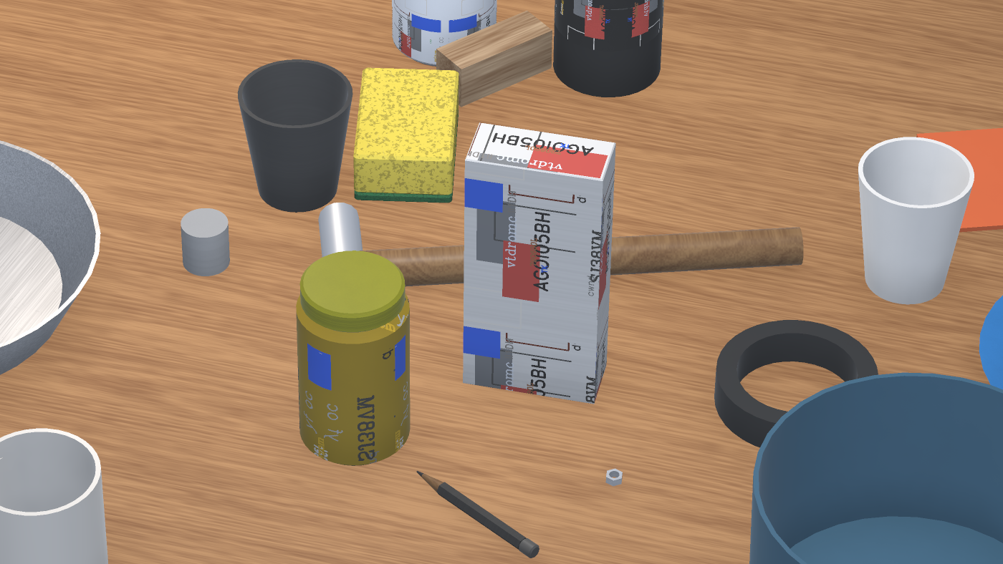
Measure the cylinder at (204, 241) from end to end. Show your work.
True size ~ 4.4 cm
Edges: (203, 208), (206, 275)
Size in pixels = sqrt((206 - 203)**2 + (275 - 208)**2) = 67 px
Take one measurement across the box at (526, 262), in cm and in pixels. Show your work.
True size ~ 9.0 cm
Edges: (464, 260), (610, 266)
Size in pixels = sqrt((610 - 464)**2 + (266 - 260)**2) = 146 px
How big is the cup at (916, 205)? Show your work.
True size ~ 10.8 cm
Edges: (916, 137), (916, 303)
Size in pixels = 303 - 137 = 166 px
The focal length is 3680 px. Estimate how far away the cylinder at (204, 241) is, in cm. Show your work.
Depth = focal length * true size / size in pixels = 3680 * 4.4 / 67 = 241.7 cm
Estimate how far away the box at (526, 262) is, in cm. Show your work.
Depth = focal length * true size / size in pixels = 3680 * 9.0 / 146 = 226.8 cm
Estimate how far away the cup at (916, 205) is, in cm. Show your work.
Depth = focal length * true size / size in pixels = 3680 * 10.8 / 166 = 239.4 cm
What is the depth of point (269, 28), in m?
2.63
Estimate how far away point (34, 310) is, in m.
2.38
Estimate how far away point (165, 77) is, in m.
2.58
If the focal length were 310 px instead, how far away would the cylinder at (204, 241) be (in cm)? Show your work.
Depth = focal length * true size / size in pixels = 310 * 4.4 / 67 = 20.4 cm
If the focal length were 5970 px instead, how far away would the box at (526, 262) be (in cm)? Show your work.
Depth = focal length * true size / size in pixels = 5970 * 9.0 / 146 = 368.0 cm
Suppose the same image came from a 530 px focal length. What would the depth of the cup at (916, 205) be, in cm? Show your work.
Depth = focal length * true size / size in pixels = 530 * 10.8 / 166 = 34.5 cm
